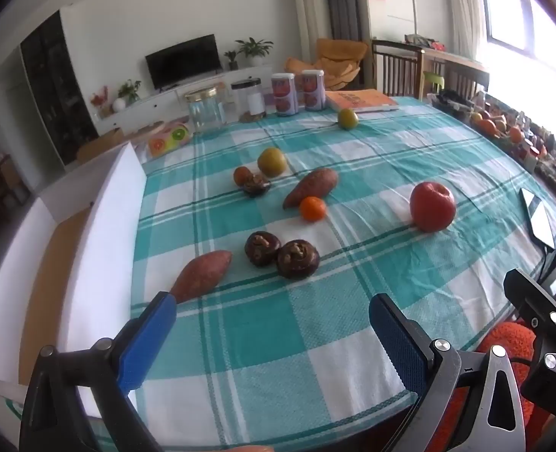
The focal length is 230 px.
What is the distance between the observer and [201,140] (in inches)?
22.32

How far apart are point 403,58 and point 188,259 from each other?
2.388 m

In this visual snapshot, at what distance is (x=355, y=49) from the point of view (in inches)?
69.46

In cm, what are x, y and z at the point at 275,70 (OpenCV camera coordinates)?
(-2.0, -196.4, 250.5)

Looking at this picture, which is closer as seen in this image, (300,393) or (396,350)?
(396,350)

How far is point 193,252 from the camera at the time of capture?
30.0cm

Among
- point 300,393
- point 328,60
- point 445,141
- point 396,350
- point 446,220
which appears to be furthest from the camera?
point 328,60

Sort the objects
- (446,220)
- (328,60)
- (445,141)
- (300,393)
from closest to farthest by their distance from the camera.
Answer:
1. (300,393)
2. (446,220)
3. (445,141)
4. (328,60)

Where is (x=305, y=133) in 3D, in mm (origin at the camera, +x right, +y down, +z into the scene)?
(64, -213, 512)

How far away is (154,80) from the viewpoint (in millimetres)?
2155

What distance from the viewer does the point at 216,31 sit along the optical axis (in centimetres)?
200.1

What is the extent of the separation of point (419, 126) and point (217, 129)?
55.2cm

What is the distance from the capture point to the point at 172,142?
539 millimetres

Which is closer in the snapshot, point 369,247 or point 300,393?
point 300,393

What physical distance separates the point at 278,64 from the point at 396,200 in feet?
9.633

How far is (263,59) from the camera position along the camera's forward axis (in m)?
2.370

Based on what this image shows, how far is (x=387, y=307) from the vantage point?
93 mm

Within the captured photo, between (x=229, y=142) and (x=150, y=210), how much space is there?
0.833ft

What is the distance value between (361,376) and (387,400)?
37 mm

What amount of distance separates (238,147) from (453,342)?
520mm

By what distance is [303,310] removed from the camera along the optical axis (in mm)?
227

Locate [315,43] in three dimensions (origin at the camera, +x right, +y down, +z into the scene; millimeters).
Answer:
(459, -2137, 2114)

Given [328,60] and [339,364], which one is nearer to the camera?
[339,364]
